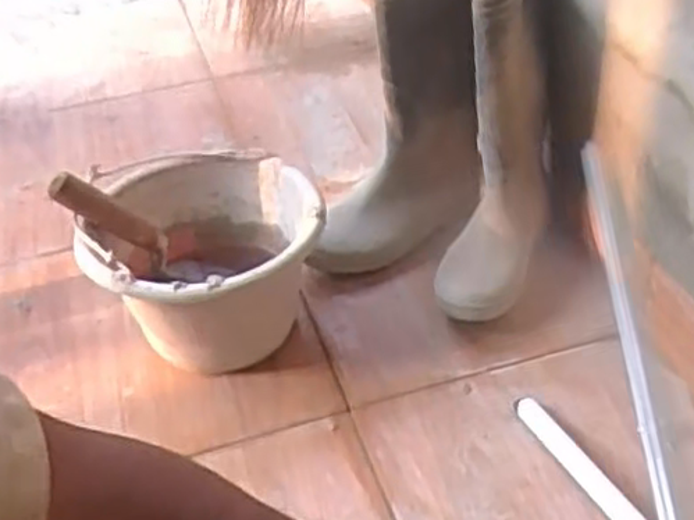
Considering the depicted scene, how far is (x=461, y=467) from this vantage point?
0.885m

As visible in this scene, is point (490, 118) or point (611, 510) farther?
point (490, 118)

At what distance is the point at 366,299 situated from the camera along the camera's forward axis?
1.076 metres

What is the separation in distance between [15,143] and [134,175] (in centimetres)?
54.3

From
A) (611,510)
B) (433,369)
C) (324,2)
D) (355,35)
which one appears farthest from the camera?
(324,2)

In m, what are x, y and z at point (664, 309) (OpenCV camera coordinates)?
(0.327, 0.051, 0.945)

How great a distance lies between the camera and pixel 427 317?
1021mm

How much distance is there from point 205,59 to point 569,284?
88.3 cm

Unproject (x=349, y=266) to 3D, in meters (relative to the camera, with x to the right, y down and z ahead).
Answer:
(0.003, 0.007, 1.102)

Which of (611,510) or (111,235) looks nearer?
(611,510)

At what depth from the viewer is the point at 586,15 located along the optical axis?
3.148 ft

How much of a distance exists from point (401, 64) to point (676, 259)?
35.5 centimetres

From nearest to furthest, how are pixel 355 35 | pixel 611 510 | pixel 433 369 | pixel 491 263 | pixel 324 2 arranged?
pixel 611 510
pixel 433 369
pixel 491 263
pixel 355 35
pixel 324 2

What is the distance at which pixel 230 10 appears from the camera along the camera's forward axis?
1612 millimetres

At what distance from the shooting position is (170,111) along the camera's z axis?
143.0cm

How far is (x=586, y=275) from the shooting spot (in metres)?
1.032

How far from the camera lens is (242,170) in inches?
41.31

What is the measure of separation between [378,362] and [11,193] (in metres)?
0.664

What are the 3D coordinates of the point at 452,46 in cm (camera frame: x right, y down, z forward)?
(11.7, -23.6, 102.0)

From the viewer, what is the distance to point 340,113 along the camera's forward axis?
1.461 metres

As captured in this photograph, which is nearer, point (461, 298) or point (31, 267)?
point (461, 298)

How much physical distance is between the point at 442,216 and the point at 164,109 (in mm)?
559

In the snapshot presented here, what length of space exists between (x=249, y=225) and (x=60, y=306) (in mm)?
256
